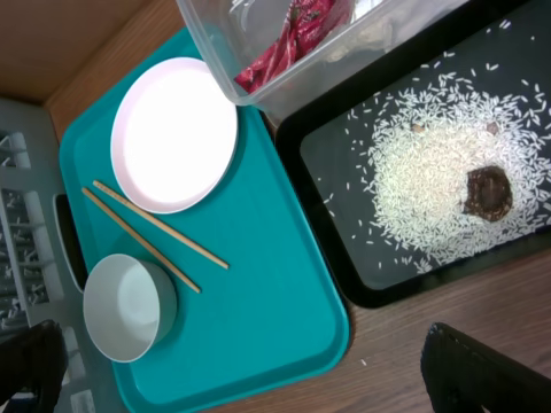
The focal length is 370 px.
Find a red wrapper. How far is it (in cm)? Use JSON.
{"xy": [308, 32], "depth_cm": 31.8}
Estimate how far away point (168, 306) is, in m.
0.404
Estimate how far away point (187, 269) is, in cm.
43.7
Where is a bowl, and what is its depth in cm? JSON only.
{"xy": [129, 298], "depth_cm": 46.8}
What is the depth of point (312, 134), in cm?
37.4
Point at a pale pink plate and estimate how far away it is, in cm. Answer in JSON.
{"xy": [175, 124], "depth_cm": 45.6}
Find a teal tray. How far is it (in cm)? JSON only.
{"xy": [257, 337], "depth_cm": 38.9}
